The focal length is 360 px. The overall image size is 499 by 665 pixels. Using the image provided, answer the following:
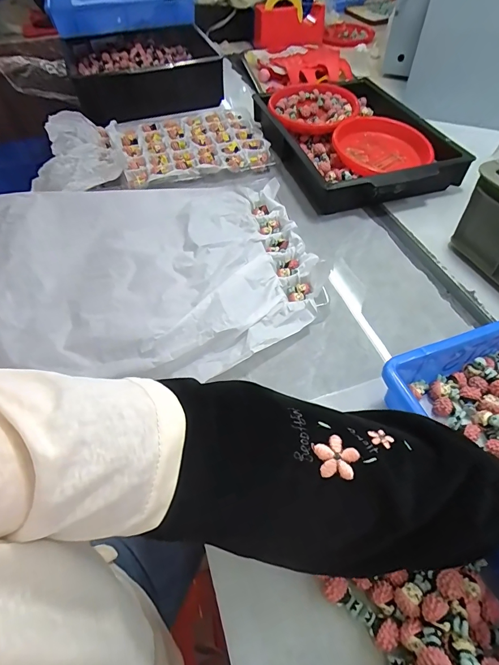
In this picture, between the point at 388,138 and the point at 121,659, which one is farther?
the point at 388,138

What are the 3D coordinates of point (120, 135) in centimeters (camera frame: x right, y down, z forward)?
(-26.4, -40.4, 74.7)

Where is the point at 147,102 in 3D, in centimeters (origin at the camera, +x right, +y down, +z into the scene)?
(-23.2, -52.6, 83.3)

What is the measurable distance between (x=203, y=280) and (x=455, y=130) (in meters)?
0.768

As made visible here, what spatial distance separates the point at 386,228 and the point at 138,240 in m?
0.397

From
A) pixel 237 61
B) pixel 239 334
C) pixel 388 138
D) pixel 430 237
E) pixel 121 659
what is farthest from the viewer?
pixel 237 61

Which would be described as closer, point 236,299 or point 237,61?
point 236,299

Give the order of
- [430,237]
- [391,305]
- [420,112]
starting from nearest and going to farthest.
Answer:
[391,305]
[430,237]
[420,112]

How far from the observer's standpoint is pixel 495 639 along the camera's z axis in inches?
10.70

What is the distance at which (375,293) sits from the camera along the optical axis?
1.686ft

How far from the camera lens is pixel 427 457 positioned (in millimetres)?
217

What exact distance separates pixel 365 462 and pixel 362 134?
689 millimetres

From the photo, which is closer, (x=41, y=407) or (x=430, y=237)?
(x=41, y=407)

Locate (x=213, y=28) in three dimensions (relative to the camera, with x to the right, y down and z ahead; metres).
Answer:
(-0.114, -0.948, 1.135)

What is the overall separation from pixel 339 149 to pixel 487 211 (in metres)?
0.291

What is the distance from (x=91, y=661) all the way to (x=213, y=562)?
127 millimetres

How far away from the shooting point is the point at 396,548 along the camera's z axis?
0.708ft

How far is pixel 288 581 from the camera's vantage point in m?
0.296

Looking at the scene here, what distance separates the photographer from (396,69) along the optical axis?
3.184ft

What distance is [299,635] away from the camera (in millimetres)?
281

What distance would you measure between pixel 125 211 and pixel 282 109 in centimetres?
42.5

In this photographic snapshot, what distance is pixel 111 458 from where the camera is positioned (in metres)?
0.169

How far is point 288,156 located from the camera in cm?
70.7
